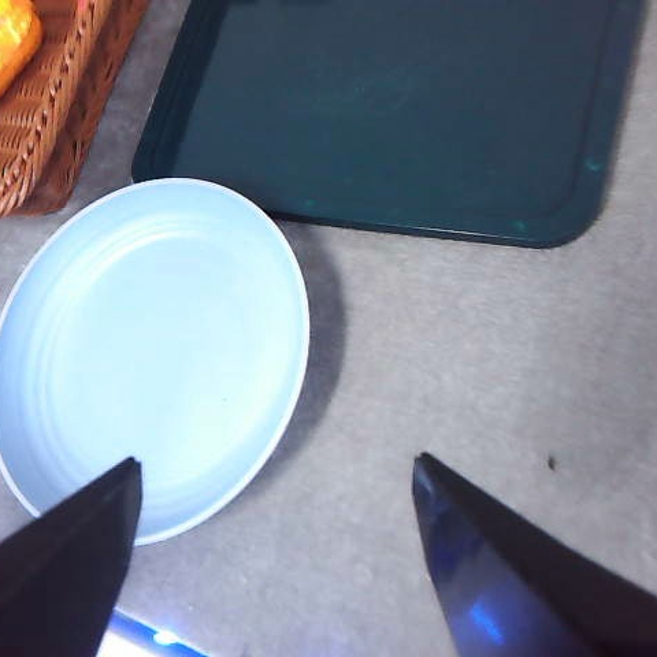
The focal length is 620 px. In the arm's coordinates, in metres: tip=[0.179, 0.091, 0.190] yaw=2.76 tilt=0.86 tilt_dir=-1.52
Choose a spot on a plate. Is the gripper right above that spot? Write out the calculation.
Plate: at (149, 349)
Going straight down, the gripper lands at: (444, 532)
Error right in the picture ≈ -0.153 m
Error up in the picture ≈ 0.100 m
Picture right, in the arm's axes = (cos(yaw), sin(yaw)) = (cos(2.76), sin(2.76)) = (-0.928, 0.372)
Picture up, in the arm's axes = (-sin(yaw), cos(yaw)) = (-0.372, -0.928)
Move = error right × picture right + error up × picture up = -0.153 × (-0.928, 0.372) + 0.100 × (-0.372, -0.928) = (0.105, -0.150) m
Target = tip + move = (0.179, 0.091) + (0.105, -0.150) = (0.284, -0.059) m
Distance to move = √(0.105² + (-0.150)²) = 0.183 m
Lined up (within 0.02 m)? 0.183 ≥ 0.02, so no
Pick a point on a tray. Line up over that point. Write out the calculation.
Tray: at (403, 115)
Going straight down, the gripper lands at: (444, 532)
Error right in the picture ≈ 0.000 m
Error up in the picture ≈ 0.210 m
Picture right, in the arm's axes = (cos(yaw), sin(yaw)) = (cos(2.76), sin(2.76)) = (-0.928, 0.372)
Picture up, in the arm's axes = (-sin(yaw), cos(yaw)) = (-0.372, -0.928)
Move = error right × picture right + error up × picture up = 0.000 × (-0.928, 0.372) + 0.210 × (-0.372, -0.928) = (-0.078, -0.195) m
Target = tip + move = (0.179, 0.091) + (-0.078, -0.195) = (0.101, -0.104) m
Distance to move = √((-0.078)² + (-0.195)²) = 0.210 m
Already lined up (within 0.02 m)? 0.210 ≥ 0.02, so no
